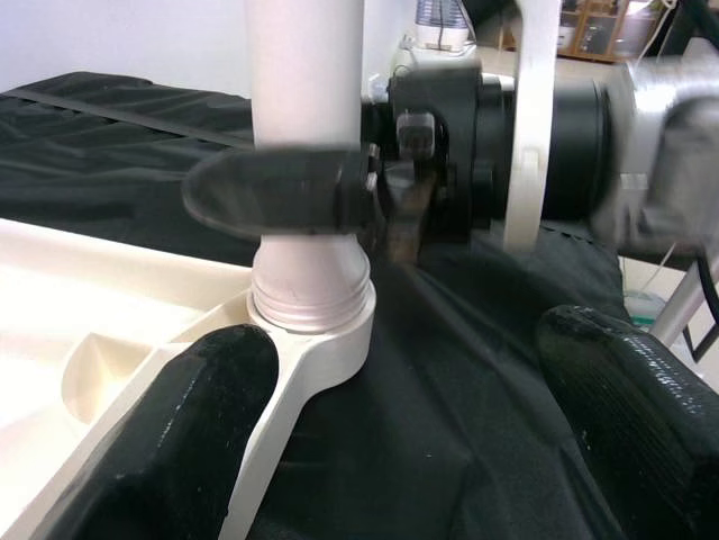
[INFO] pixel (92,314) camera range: 21 cm
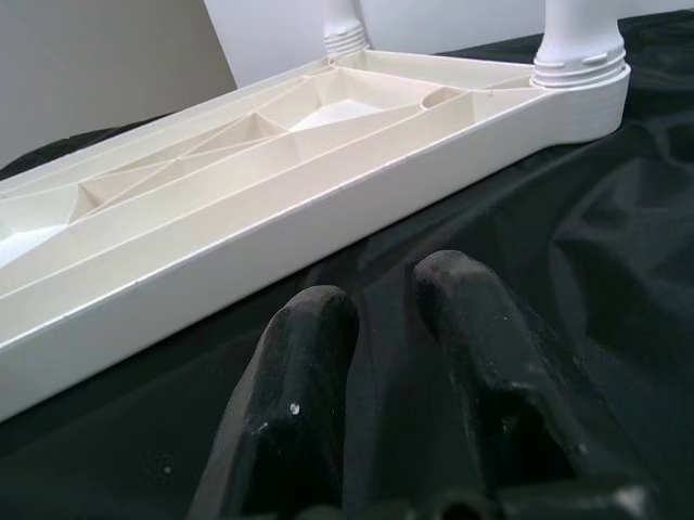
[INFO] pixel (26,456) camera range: 16 cm
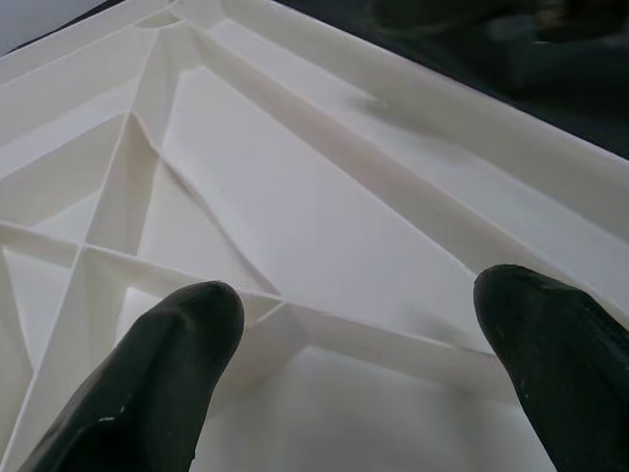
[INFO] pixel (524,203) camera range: 16 cm
